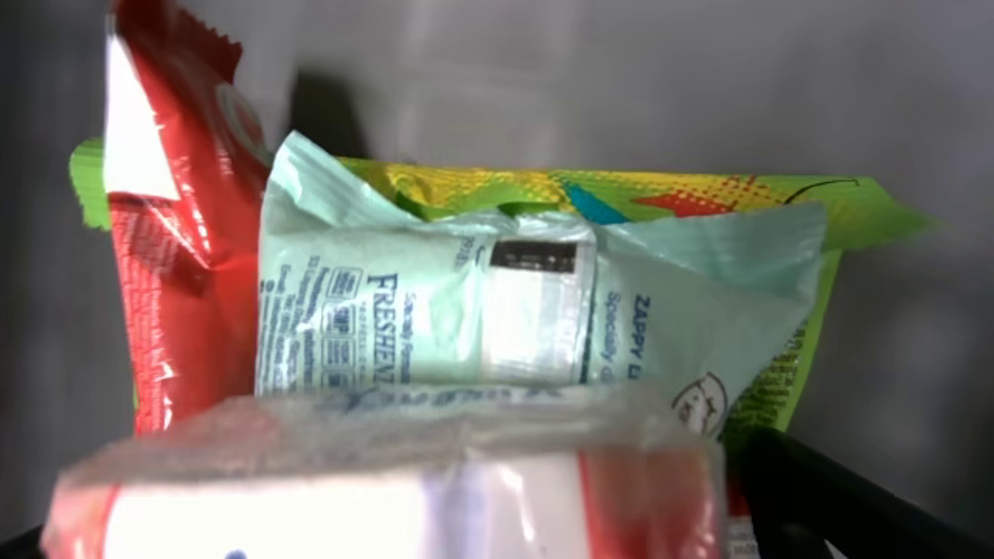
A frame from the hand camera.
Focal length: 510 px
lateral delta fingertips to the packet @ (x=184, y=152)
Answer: Left 4.9 cm.
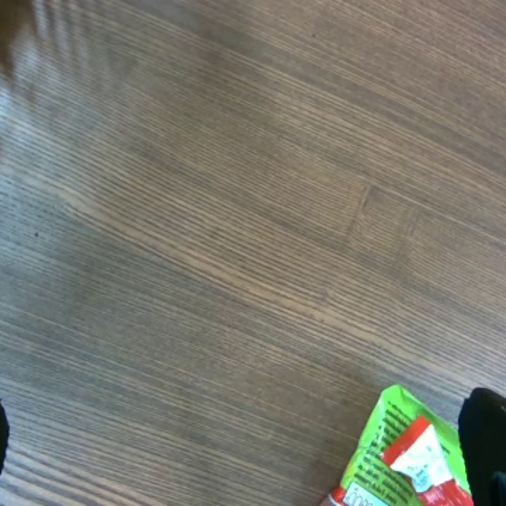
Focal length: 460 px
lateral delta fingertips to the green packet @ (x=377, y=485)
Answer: Right 7.6 cm.
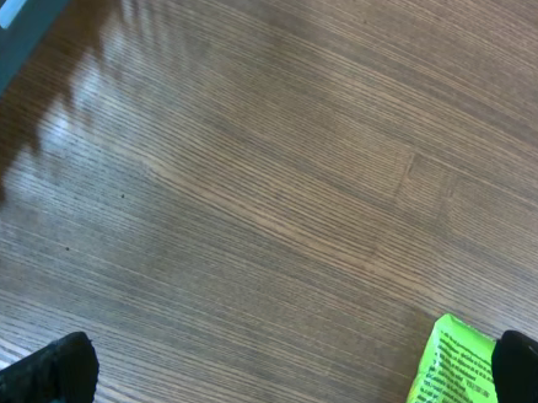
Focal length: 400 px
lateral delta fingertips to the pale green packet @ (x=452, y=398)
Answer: Right 9.9 cm.
